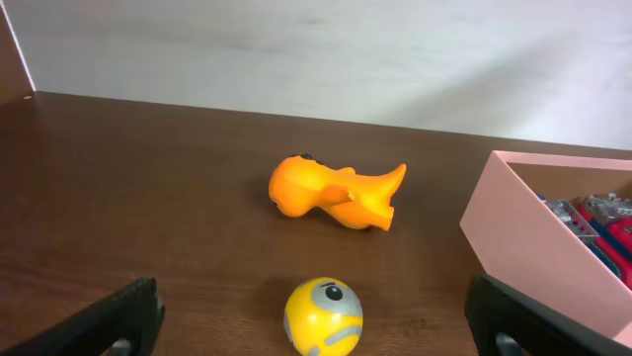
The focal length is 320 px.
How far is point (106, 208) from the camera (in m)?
0.357
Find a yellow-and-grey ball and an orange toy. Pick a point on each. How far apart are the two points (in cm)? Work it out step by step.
Yellow-and-grey ball: at (323, 316), depth ≈ 21.0 cm
Orange toy: at (336, 193), depth ≈ 33.0 cm
Gap in the image plane ≈ 7.7 cm
Depth gap = 33.0 - 21.0 = 12.0 cm
Straight-line distance = √(gap in the image plane² + depth gap²) = √(7.7² + 12.0²) = 14.3 cm
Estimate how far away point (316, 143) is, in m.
0.532
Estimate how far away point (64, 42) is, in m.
0.563
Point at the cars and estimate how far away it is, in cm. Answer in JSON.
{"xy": [602, 222], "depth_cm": 33.2}
